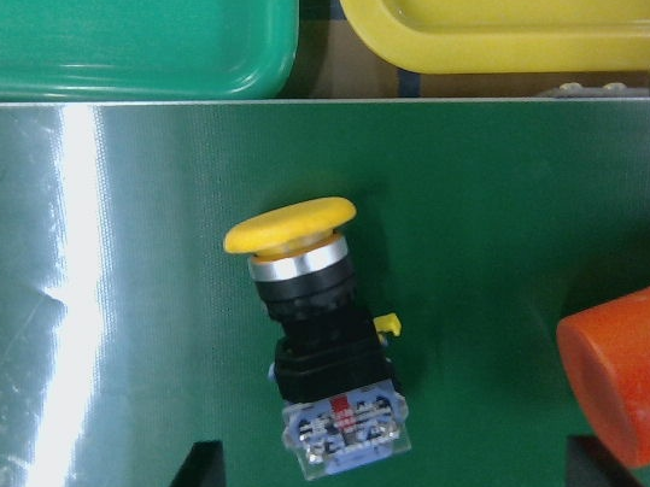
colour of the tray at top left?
Green
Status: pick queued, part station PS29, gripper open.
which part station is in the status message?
The part station is PS29.
How far does the camera sit from the point at (287, 365)?
around 6.3 inches
How far would I have to move to get from the point at (65, 182) to the yellow-capped button near (321, 334) in a straight line?
around 3.7 inches
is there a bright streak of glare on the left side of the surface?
Yes, a bright streak of glare runs down the left side.
Could you estimate how far the point at (65, 182) is from the camera?
around 7.0 inches
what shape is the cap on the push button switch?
It's a round, mushroom-style disc seen from the side.
What's the z-distance of the yellow-capped button near (321, 334) from the camera?
around 6.2 inches
